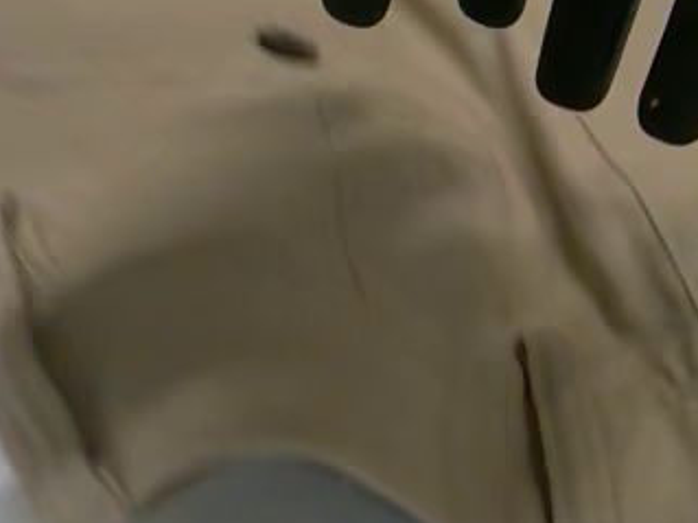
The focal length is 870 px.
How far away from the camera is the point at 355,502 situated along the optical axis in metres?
0.174

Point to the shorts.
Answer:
[370,294]

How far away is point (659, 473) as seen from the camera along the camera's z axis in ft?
0.651

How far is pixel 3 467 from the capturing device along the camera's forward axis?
0.160 m

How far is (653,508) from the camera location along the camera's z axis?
0.626 feet

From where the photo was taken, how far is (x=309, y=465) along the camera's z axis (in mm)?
177
